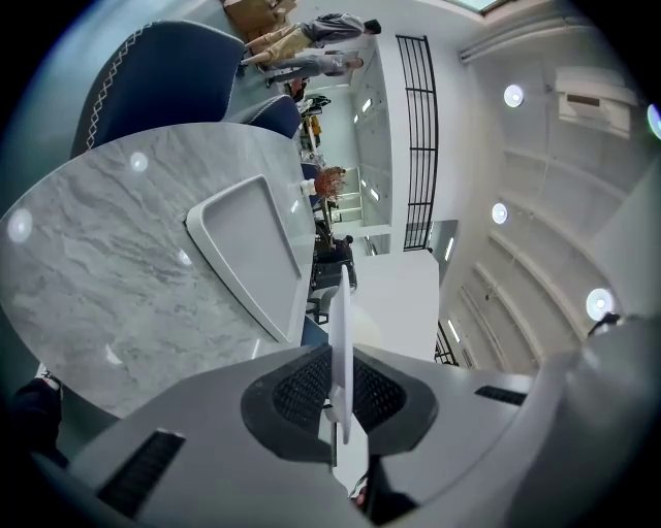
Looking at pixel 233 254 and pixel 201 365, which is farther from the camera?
pixel 233 254

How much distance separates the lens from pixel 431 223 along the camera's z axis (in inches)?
163.61

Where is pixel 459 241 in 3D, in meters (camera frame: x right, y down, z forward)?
(4.033, -0.752, 4.231)

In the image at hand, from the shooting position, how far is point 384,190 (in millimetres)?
3989

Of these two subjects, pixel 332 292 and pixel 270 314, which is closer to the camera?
pixel 270 314

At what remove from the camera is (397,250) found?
4.596 meters

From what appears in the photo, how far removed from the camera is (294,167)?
0.721m

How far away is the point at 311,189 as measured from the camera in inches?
32.66

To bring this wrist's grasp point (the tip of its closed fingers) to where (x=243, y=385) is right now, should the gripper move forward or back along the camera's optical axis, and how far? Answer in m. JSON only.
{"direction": "back", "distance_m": 0.057}

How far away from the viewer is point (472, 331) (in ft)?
14.219

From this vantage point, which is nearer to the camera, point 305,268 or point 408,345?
point 305,268

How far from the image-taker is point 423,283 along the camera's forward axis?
11.227ft

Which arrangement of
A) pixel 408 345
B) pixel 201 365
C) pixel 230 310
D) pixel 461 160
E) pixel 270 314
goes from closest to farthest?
pixel 201 365 → pixel 230 310 → pixel 270 314 → pixel 408 345 → pixel 461 160

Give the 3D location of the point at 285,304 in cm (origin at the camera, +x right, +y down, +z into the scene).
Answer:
(-14.2, 11.6, 43.7)

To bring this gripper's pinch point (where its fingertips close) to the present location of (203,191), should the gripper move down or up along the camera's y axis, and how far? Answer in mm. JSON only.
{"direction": "up", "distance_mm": 172}

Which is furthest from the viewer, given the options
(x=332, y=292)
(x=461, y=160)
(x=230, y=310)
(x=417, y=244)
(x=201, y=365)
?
(x=417, y=244)

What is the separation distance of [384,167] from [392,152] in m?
0.545

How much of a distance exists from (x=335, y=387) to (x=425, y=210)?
15.866ft

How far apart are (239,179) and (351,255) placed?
11.627 feet

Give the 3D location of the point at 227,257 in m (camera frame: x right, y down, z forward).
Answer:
(-0.180, -0.013, 0.234)

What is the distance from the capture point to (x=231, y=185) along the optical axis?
0.861 ft

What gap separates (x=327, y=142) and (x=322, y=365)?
6.421m

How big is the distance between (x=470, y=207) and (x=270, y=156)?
17.774 feet

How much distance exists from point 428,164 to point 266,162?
4.322 meters

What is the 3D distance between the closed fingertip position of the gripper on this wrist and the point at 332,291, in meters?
1.587

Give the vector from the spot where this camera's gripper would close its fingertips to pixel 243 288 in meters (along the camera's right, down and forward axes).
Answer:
(-0.160, -0.014, 0.129)

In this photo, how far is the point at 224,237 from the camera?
0.229 metres
